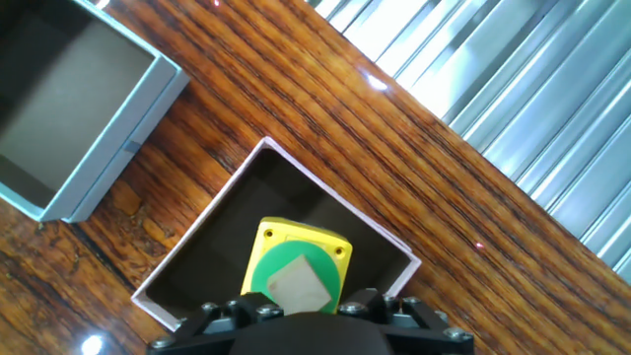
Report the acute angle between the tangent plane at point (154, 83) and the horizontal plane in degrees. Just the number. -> 89
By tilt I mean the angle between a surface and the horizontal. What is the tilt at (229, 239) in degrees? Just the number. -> 2
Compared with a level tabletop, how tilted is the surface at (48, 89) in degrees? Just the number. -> 2
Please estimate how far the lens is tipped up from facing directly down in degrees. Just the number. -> 2
